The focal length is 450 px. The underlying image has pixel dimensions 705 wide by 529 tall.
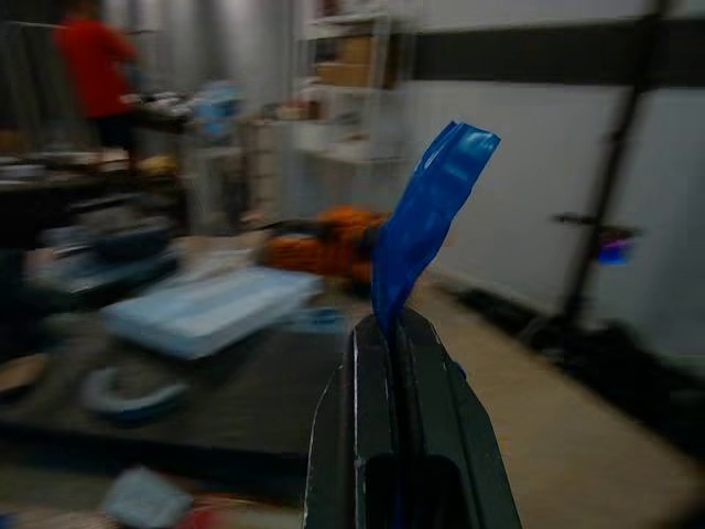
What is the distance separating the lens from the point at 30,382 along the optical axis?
31.8 cm

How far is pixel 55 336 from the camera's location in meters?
0.373

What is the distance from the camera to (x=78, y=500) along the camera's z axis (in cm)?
25.8

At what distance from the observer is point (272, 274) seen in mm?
512

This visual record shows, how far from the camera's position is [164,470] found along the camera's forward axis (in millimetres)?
275

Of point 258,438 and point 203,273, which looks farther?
point 203,273

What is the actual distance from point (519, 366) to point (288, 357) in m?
0.242

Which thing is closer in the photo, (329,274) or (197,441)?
(197,441)

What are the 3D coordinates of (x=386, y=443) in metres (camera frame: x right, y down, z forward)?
(0.005, 0.028, 0.067)

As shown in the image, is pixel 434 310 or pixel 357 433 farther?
pixel 434 310

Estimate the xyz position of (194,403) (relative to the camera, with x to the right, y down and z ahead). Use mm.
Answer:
(-109, 101, 310)

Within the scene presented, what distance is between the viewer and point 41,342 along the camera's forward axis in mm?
367

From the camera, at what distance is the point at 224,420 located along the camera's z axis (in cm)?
29.7

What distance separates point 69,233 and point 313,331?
0.390 meters

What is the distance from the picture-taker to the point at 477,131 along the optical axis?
9.2cm

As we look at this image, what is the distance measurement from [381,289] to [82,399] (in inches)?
11.79

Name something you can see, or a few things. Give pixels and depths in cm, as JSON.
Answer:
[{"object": "thin glossy blue strip", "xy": [424, 216], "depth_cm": 8.7}]

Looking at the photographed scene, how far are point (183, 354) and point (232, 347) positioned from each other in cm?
5.0
